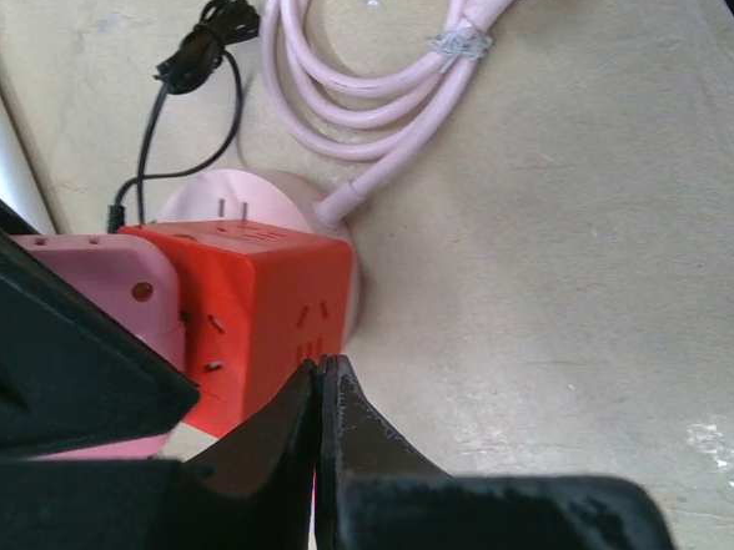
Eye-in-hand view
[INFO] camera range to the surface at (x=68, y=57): 12 in
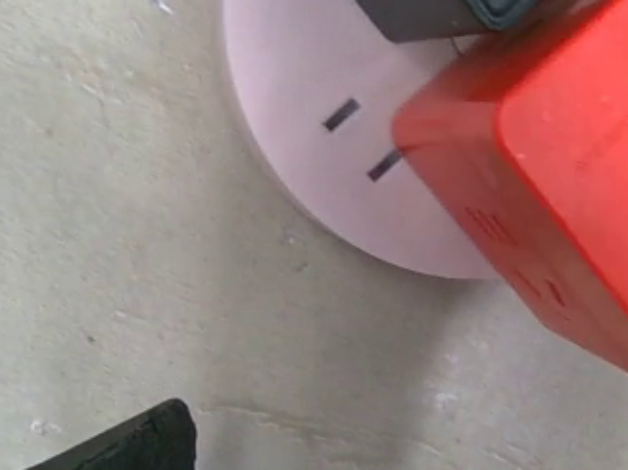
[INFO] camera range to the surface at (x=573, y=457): 8 in
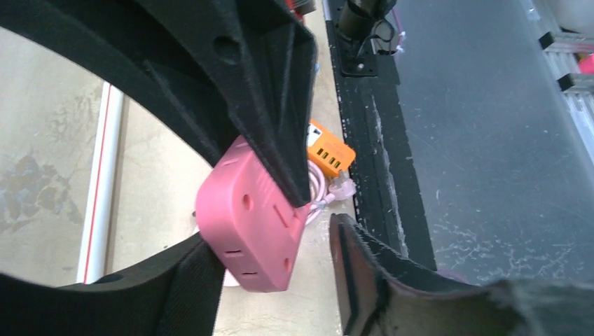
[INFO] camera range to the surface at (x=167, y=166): 16 in
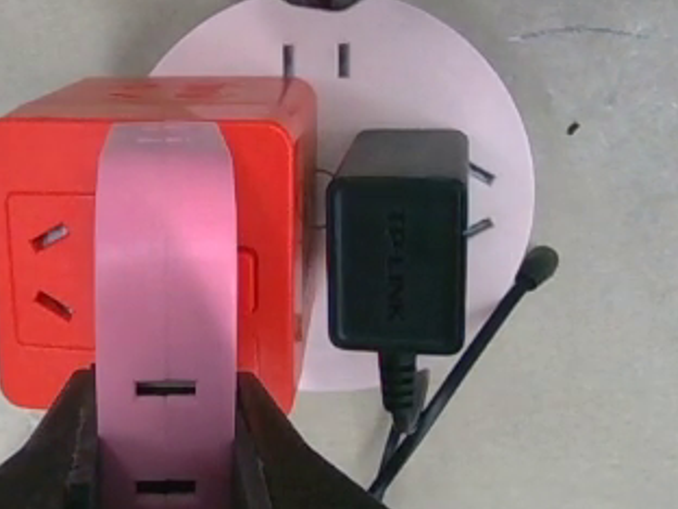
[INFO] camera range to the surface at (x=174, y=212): 4 in
